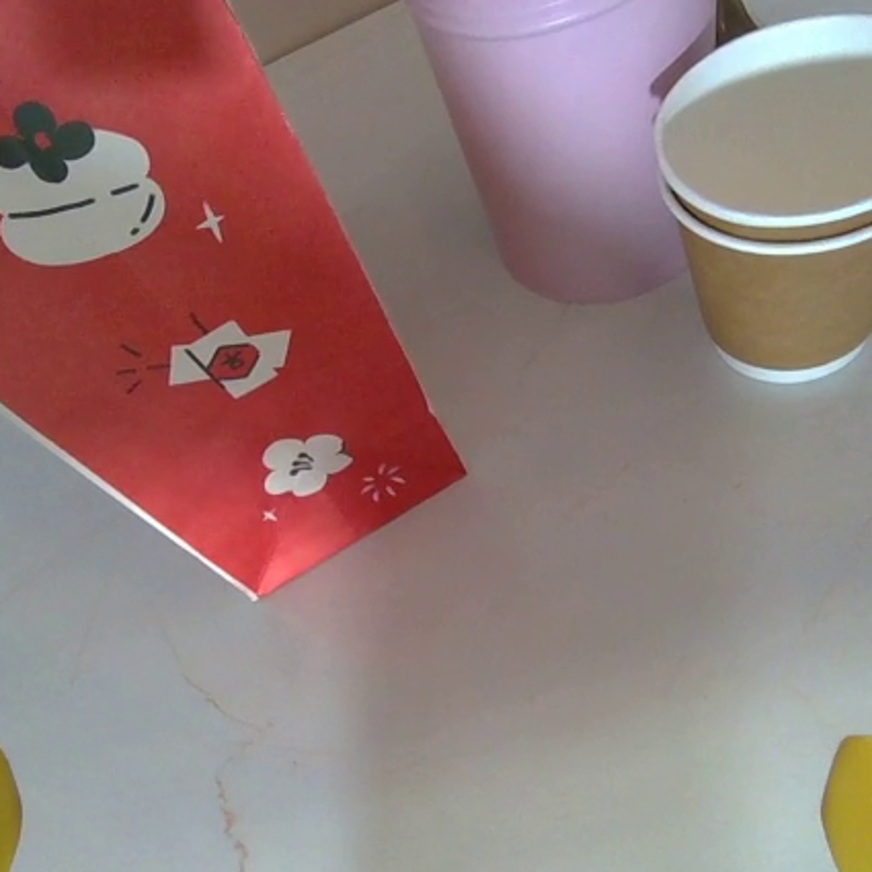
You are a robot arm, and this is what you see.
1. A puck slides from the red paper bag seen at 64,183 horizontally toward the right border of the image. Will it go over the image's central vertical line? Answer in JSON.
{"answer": "yes"}
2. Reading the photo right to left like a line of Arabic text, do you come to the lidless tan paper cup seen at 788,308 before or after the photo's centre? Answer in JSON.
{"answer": "before"}
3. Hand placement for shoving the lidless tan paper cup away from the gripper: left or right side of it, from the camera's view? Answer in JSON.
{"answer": "left"}
